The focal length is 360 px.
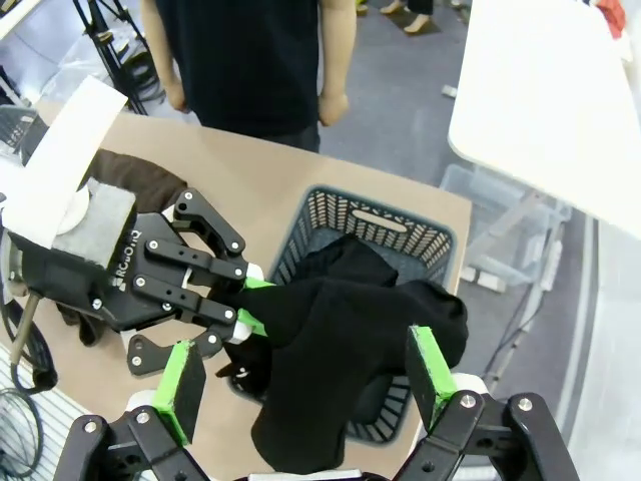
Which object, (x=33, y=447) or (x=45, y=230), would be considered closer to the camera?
(x=45, y=230)

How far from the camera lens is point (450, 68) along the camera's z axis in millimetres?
1938

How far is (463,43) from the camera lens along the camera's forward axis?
203.0 centimetres

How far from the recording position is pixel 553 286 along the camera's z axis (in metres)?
1.479

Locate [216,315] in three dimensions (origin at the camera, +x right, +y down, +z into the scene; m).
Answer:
(-0.061, 0.040, 0.210)

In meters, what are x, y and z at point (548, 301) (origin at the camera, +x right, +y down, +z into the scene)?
(1.063, 0.245, 1.456)

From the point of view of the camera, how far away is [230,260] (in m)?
0.236

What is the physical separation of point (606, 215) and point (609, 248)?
109.7 cm

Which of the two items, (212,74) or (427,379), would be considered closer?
(427,379)

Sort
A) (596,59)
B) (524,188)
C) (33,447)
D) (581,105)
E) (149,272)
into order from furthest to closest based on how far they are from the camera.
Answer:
(524,188) > (596,59) > (581,105) > (33,447) > (149,272)

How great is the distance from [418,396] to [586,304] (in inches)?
70.96

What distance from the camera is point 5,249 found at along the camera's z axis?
149mm

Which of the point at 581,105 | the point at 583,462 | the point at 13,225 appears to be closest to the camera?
the point at 13,225

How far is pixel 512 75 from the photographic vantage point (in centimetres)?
76.9

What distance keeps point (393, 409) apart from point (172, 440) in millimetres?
443

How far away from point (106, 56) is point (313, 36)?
1.276 m

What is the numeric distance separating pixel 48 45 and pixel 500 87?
2901 millimetres

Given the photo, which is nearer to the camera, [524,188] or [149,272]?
[149,272]

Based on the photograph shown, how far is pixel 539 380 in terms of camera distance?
1.336m

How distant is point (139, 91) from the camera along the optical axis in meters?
1.887

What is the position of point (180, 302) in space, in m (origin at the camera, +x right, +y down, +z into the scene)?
(-0.081, 0.031, 0.201)

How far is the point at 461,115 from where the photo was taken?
0.717m

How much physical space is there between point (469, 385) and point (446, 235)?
417mm
